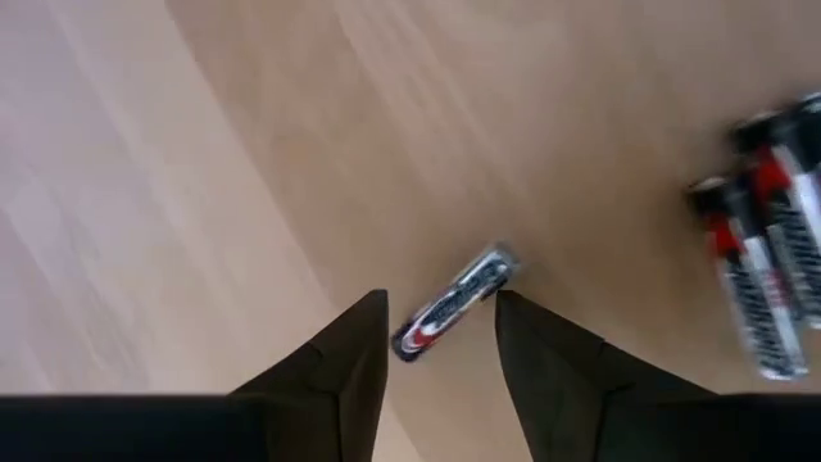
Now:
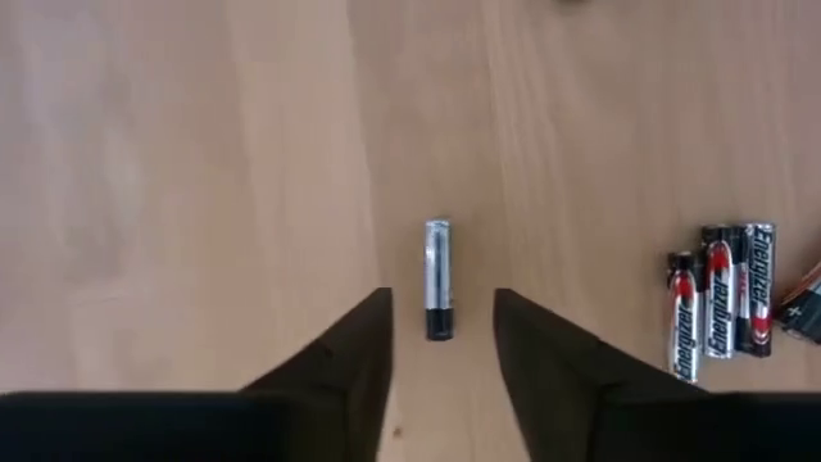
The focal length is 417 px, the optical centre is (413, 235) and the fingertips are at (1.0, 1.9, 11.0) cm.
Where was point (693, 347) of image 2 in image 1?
[774, 322]
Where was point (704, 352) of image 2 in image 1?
[802, 322]
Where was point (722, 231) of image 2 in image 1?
[768, 126]
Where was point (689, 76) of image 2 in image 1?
out of view
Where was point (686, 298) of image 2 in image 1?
[737, 254]
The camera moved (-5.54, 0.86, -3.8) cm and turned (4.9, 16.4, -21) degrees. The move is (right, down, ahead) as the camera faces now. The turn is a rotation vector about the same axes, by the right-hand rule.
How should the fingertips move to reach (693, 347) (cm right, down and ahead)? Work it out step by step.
In image 1: (774, 322)
Lens distortion: small
Corrected for the turn = (774, 322) rotated by (-4.9, -16.4, 21) degrees = (562, 431)
Shift in x = 562 − 693 = -131 px
Pixels from centre = 562 − 413 = 149 px
Depth = (focal length × move right − pixels from centre × move ahead) / shift = (417 × (-5.54) − 149 × (-3.8)) / (-131) = (-2310.18 − (-566.2)) / (-131) = -1743.98 / (-131) = 13.3 cm
Right of the camera = (x − centre x) × depth / focal length = (693 − 413) × 13.3 / 417 = 8.9 cm
Down from the camera = (y − centre y) × depth / focal length = (347 − 235) × 13.3 / 417 = 3.6 cm
Offset = (right, down, depth) − fingertips = (8.9, 3.6, 13.3) − (1.0, 1.9, 11.0) = (7.9, 1.7, 2.3) cm
Between the fingers? no
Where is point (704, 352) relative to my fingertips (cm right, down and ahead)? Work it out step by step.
In image 1: (802, 322)
Lens distortion: small
Corrected for the turn = (802, 322) rotated by (-4.9, -16.4, 21) degrees = (581, 436)
Shift in x = 581 − 704 = -123 px
Pixels from centre = 581 − 413 = 168 px
Depth = (focal length × move right − pixels from centre × move ahead) / shift = (417 × (-5.54) − 168 × (-3.8)) / (-123) = (-2310.18 − (-638.4)) / (-123) = -1671.78 / (-123) = 13.6 cm
Right of the camera = (x − centre x) × depth / focal length = (704 − 413) × 13.6 / 417 = 9.5 cm
Down from the camera = (y − centre y) × depth / focal length = (352 − 235) × 13.6 / 417 = 3.8 cm
Offset = (right, down, depth) − fingertips = (9.5, 3.8, 13.6) − (1.0, 1.9, 11.0) = (8.5, 1.9, 2.6) cm
Between the fingers? no
